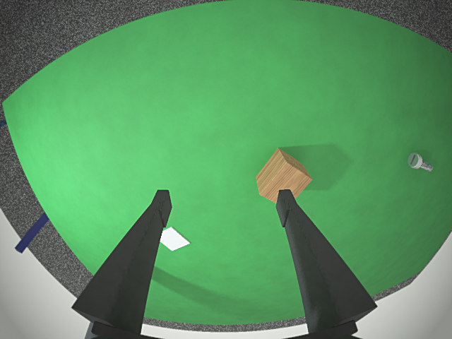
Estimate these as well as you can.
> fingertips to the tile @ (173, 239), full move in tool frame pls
4.0 inches to the left, 8.1 inches down and 5.3 inches forward, relative to the hand.
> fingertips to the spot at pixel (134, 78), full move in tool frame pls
4.7 inches to the left, 3.3 inches up and 5.6 inches forward, relative to the hand.
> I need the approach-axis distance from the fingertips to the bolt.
About 3.9 inches, forward only.
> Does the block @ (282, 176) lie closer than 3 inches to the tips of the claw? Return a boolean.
false
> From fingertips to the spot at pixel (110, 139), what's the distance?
It measures 8.9 inches.
